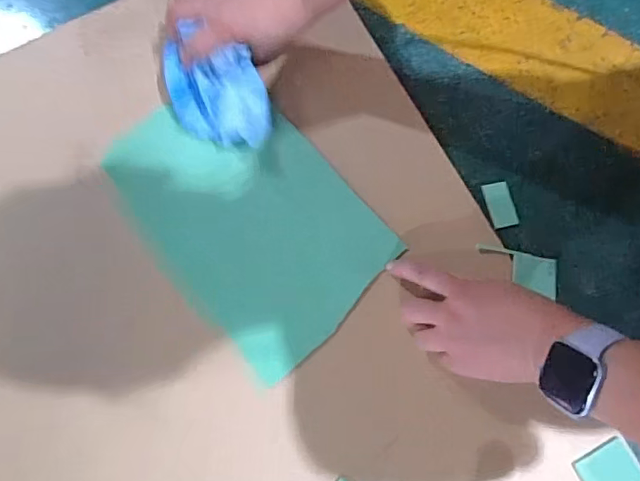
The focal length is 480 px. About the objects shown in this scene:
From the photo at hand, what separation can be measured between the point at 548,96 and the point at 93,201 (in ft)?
1.52

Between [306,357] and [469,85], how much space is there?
316 millimetres

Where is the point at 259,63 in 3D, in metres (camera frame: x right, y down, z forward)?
(-0.061, -0.176, 0.476)

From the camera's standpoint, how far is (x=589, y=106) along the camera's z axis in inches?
19.13

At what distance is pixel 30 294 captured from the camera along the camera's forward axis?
44.0 cm

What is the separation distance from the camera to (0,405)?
0.41 metres

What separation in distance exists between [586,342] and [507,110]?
26.6 cm

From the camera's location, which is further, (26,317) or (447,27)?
(447,27)

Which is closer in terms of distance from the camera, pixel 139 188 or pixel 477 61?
pixel 139 188

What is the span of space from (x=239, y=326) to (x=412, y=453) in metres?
0.19

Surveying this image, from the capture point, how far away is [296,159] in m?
0.46

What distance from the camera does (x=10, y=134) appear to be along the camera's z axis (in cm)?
45.0

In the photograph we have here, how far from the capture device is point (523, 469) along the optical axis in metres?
0.41

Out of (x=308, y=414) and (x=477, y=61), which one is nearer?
(x=308, y=414)

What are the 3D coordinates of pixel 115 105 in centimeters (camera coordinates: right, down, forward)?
(-20.2, -13.3, 47.1)

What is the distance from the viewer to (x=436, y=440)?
414 mm

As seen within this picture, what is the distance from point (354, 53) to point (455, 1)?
0.13 metres

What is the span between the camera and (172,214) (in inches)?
17.40

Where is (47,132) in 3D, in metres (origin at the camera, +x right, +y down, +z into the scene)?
(-0.261, -0.104, 0.457)

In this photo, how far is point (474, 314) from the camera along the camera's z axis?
14.54 inches

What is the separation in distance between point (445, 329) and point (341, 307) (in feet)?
0.32
